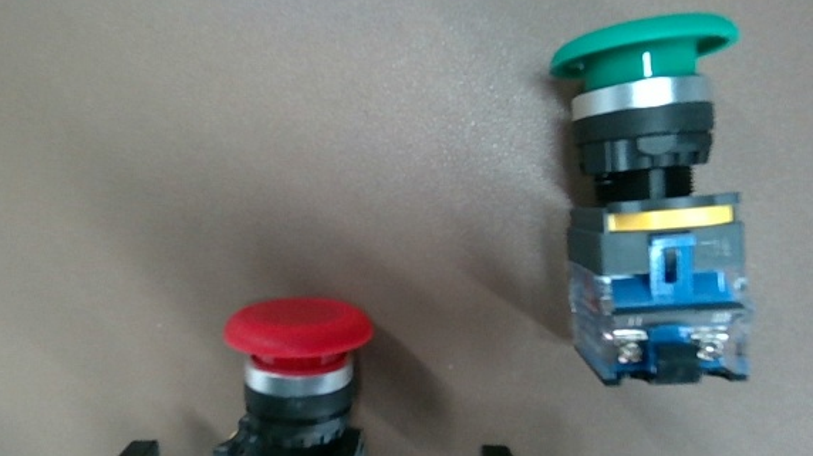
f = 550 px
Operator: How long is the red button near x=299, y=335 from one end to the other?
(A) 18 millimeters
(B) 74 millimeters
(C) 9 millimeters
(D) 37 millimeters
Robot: (D)
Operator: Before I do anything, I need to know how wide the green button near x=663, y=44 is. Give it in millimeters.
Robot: 11 millimeters
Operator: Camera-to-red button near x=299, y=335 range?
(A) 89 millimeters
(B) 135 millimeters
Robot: (B)
